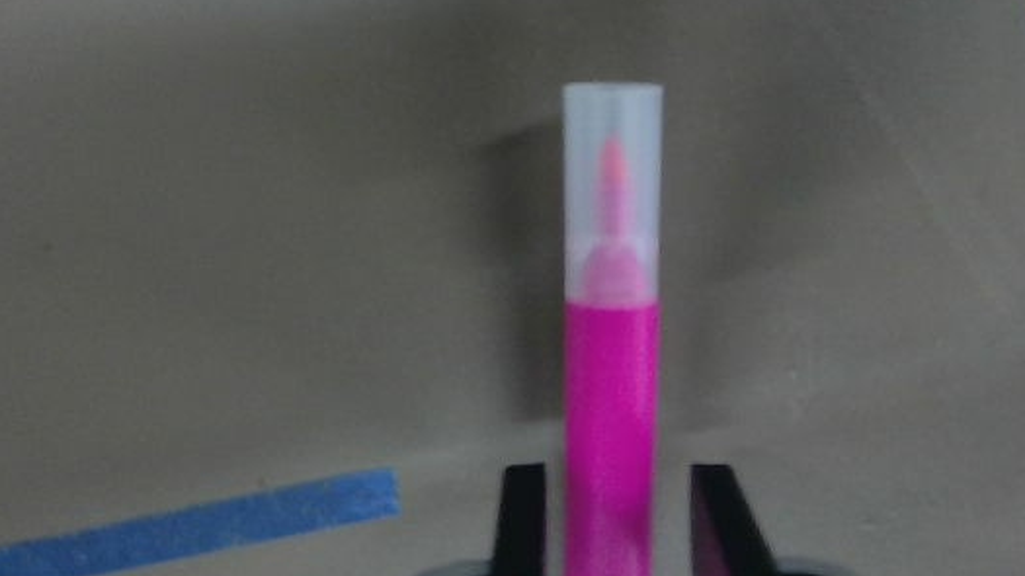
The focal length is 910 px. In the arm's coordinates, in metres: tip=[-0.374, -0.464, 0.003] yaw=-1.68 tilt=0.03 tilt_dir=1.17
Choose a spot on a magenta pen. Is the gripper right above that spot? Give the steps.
Magenta pen: at (610, 118)
Where the gripper would land: (618, 519)
Gap right in the image: about -0.001 m
Gap up in the image: about 0.070 m
Image right, in the arm's axes = (cos(yaw), sin(yaw)) = (cos(-1.68), sin(-1.68)) = (-0.109, -0.994)
Image up, in the arm's axes = (-sin(yaw), cos(yaw)) = (0.994, -0.109)
Move = gap right * image right + gap up * image up = -0.001 * (-0.109, -0.994) + 0.070 * (0.994, -0.109) = (0.070, -0.007) m
Target = tip + move = (-0.374, -0.464) + (0.070, -0.007) = (-0.304, -0.471) m
Distance to move = sqrt(0.070^2 + (-0.007)^2) = 0.070 m
Lined up (within 0.02 m)? 0.070 >= 0.02, so no
